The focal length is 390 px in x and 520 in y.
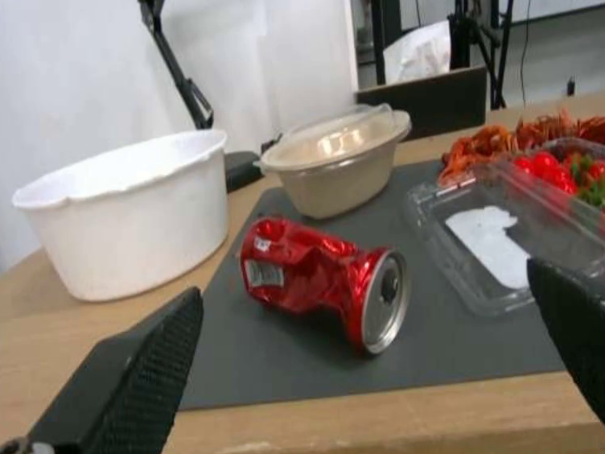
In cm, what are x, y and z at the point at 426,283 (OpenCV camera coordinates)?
(9.8, 3.4, 30.2)

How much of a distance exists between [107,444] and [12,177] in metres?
1.06

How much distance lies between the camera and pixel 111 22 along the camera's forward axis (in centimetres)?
80.7

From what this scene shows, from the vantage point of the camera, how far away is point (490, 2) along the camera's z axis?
192.0 cm

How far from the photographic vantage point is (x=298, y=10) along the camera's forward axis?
0.73 meters

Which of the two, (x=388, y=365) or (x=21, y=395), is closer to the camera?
(x=388, y=365)

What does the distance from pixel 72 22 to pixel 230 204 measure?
1.610 ft

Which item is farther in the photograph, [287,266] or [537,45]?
[537,45]

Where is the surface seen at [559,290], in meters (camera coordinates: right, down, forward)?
(0.066, 0.012, 0.096)

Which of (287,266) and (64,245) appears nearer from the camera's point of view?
(287,266)

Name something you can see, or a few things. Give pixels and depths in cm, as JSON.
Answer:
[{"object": "crushed red can", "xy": [322, 283], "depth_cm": 25.9}, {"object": "lidded beige bowl", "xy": [338, 163], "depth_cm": 40.9}]

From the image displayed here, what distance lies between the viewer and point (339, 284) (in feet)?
0.80

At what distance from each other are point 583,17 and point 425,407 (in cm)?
302.2

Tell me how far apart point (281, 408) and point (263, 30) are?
0.66 meters

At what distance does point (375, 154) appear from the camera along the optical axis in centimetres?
43.2

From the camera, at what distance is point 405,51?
0.71 m

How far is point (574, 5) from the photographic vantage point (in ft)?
7.44

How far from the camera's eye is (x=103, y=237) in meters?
0.38
